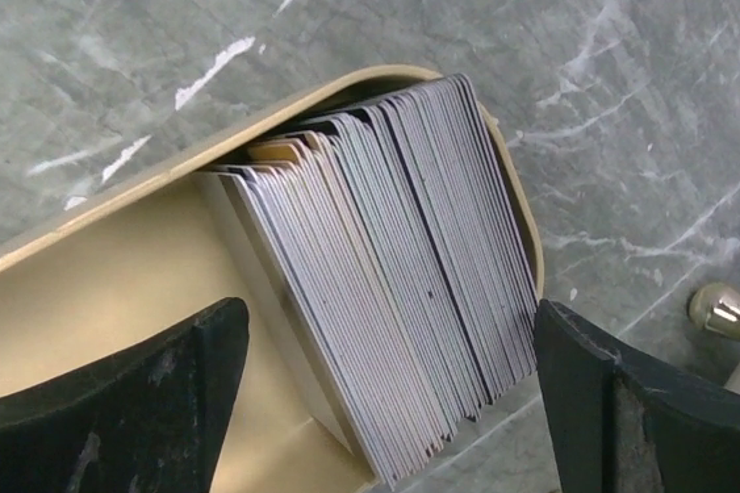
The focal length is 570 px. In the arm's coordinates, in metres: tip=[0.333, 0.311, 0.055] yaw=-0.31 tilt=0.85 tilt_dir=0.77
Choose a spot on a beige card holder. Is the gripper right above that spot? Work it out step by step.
Beige card holder: pixel (116, 270)
Going straight down, the gripper lands at: (389, 313)
Gap right in the image ≈ -0.063 m
Gap up in the image ≈ 0.009 m
Image right, in the arm's axes = (cos(yaw), sin(yaw)) = (cos(-0.31), sin(-0.31)) = (0.952, -0.305)
Image up, in the arm's axes = (-sin(yaw), cos(yaw)) = (0.305, 0.952)
Move = gap right × image right + gap up × image up = -0.063 × (0.952, -0.305) + 0.009 × (0.305, 0.952) = (-0.057, 0.028) m
Goal = tip + move = (0.333, 0.311) + (-0.057, 0.028) = (0.276, 0.339) m
Length of the move = √((-0.057)² + 0.028²) = 0.064 m
Lined up (within 0.02 m)? 0.064 ≥ 0.02, so no
